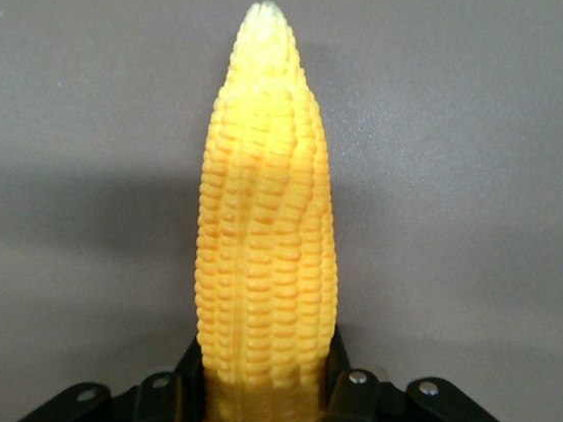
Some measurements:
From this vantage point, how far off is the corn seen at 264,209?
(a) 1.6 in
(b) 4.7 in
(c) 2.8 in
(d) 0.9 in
b
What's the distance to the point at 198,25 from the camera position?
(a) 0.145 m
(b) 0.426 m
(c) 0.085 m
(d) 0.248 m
a
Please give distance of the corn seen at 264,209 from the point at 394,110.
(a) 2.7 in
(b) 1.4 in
a
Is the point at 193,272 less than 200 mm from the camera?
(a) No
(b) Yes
b
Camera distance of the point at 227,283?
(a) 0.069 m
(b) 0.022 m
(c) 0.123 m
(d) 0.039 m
c
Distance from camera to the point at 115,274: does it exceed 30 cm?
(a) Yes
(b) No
b
